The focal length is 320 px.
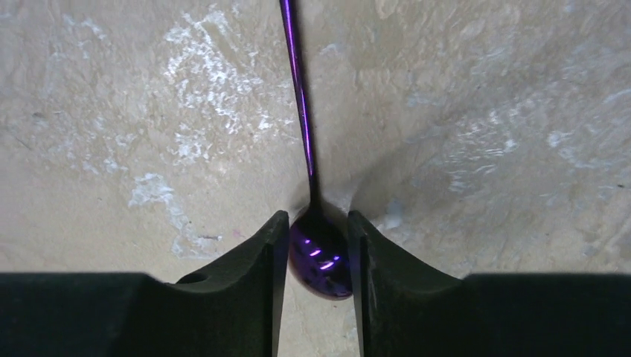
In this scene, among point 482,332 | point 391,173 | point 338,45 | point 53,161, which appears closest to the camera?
point 482,332

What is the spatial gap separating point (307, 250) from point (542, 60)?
0.116m

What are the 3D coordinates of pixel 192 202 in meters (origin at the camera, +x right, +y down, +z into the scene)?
(-0.067, 0.010, 0.167)

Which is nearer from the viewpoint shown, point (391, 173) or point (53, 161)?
point (391, 173)

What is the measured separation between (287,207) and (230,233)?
0.039 m

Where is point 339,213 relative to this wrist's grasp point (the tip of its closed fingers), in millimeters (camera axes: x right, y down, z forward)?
(10, -1, 3)

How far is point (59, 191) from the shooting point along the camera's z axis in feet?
0.598

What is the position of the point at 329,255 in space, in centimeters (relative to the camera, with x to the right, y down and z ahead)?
(0.3, 3.3, 14.8)

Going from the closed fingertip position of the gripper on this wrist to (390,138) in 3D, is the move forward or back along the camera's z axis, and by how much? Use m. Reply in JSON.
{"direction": "back", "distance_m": 0.018}

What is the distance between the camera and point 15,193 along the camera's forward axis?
190 mm

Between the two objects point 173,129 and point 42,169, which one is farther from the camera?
point 42,169

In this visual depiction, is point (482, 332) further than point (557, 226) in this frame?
No

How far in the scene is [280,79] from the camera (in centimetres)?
12.9

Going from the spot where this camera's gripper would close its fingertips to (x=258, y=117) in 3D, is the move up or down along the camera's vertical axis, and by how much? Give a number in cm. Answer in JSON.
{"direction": "up", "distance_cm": 4.3}

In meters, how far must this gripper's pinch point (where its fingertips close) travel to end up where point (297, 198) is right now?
0.013

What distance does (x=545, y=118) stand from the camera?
117mm

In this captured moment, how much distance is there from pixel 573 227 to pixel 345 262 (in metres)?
0.098

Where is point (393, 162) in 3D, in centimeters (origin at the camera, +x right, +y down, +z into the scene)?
(3.0, -0.9, 13.6)

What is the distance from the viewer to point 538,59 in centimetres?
10.8

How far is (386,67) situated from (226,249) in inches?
4.93

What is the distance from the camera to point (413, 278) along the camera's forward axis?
0.243 ft

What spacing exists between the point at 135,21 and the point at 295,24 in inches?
2.62

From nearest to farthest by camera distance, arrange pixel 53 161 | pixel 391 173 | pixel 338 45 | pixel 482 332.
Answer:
pixel 482 332 → pixel 338 45 → pixel 391 173 → pixel 53 161

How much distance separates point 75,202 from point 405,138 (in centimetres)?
18.6

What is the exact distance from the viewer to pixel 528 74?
111mm

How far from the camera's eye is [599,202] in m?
0.128

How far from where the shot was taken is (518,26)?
0.105m
